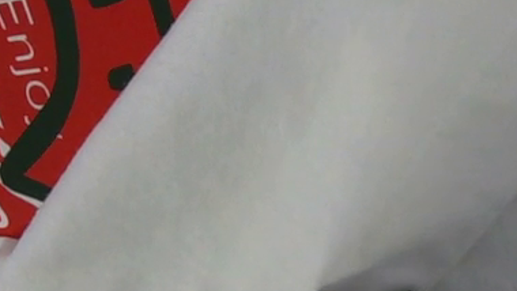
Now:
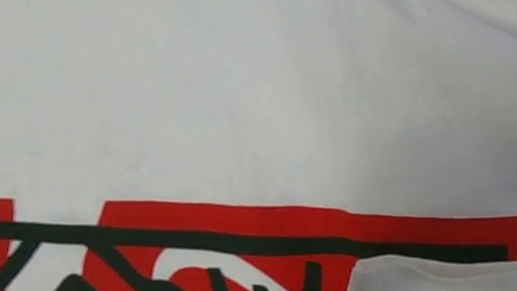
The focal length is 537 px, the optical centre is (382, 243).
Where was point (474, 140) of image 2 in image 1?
out of view
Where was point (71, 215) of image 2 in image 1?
out of view
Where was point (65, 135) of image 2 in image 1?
out of view
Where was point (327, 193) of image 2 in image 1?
out of view
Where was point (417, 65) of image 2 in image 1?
out of view
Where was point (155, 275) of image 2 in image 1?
out of view
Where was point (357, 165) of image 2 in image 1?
out of view
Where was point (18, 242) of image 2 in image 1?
out of view
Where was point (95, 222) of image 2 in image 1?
out of view
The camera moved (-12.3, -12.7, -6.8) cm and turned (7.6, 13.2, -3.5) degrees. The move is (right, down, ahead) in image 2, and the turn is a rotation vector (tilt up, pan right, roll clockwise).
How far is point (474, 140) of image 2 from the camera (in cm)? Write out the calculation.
In image 1: out of view, so can't triangulate
Estimated depth ≈ 17.3 cm
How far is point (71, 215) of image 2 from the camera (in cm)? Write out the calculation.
In image 1: out of view, so can't triangulate
Estimated depth ≈ 19.2 cm
